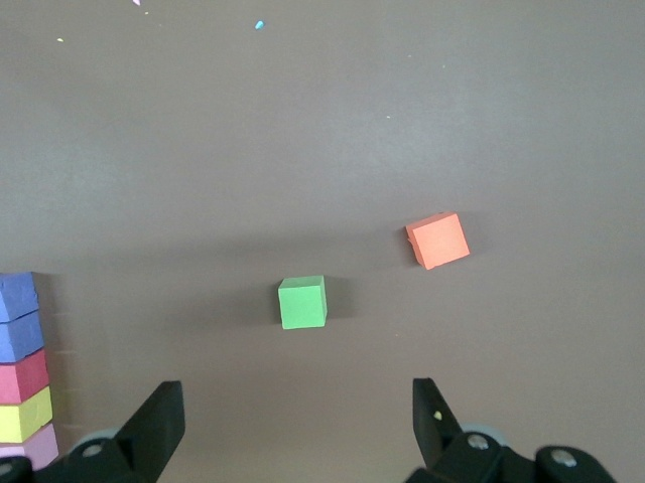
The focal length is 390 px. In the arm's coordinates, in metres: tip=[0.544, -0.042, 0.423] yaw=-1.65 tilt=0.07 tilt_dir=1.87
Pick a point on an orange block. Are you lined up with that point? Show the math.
Orange block: pixel (437, 238)
Spot straight below the gripper: (333, 242)
Gap right in the image ≈ 0.140 m
Gap up in the image ≈ 0.012 m
Image right, in the arm's axes = (cos(yaw), sin(yaw)) = (cos(-1.65), sin(-1.65)) = (-0.079, -0.997)
Image up, in the arm's axes = (-sin(yaw), cos(yaw)) = (0.997, -0.079)
Move = gap right * image right + gap up * image up = 0.140 * (-0.079, -0.997) + 0.012 * (0.997, -0.079) = (0.001, -0.141) m
New position = tip + move = (0.544, -0.042) + (0.001, -0.141) = (0.545, -0.183) m
Length of the move = sqrt(0.001^2 + (-0.141)^2) = 0.141 m
Lined up (within 0.02 m)? 0.141 >= 0.02, so no
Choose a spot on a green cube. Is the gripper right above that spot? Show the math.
Green cube: pixel (300, 294)
Spot straight below the gripper: (333, 242)
Gap right in the image ≈ -0.043 m
Gap up in the image ≈ -0.064 m
Image right, in the arm's axes = (cos(yaw), sin(yaw)) = (cos(-1.65), sin(-1.65)) = (-0.079, -0.997)
Image up, in the arm's axes = (-sin(yaw), cos(yaw)) = (0.997, -0.079)
Move = gap right * image right + gap up * image up = -0.043 * (-0.079, -0.997) + (-0.064) * (0.997, -0.079) = (-0.060, 0.048) m
New position = tip + move = (0.544, -0.042) + (-0.060, 0.048) = (0.484, 0.006) m
Length of the move = sqrt((-0.060)^2 + 0.048^2) = 0.077 m
Lined up (within 0.02 m)? 0.077 >= 0.02, so no
